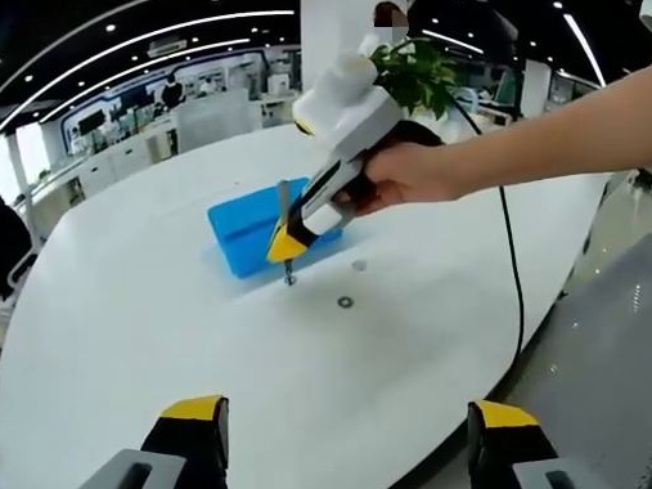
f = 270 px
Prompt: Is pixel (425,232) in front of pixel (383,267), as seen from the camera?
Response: No.

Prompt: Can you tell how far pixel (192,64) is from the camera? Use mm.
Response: About 3770 mm.

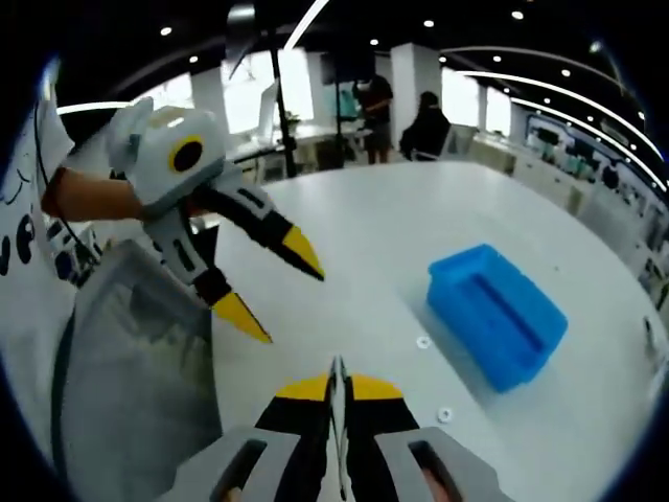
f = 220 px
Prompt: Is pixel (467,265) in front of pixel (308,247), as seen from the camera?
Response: No.

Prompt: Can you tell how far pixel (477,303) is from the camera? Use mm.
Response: About 253 mm.

